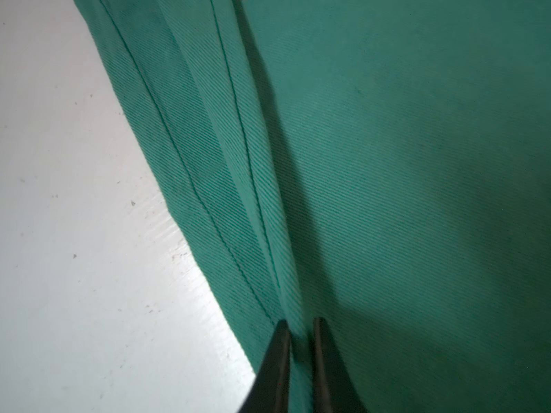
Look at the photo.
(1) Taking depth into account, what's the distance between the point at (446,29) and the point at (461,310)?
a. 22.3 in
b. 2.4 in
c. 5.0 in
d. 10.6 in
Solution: c
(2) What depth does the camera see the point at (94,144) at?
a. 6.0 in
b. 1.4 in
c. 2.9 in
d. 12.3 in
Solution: a
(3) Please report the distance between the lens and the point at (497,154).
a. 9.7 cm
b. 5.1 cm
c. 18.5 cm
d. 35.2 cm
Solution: a
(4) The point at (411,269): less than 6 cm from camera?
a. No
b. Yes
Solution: a
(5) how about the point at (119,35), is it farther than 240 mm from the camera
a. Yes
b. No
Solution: b
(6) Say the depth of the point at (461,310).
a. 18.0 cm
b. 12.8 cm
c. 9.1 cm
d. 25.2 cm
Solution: c
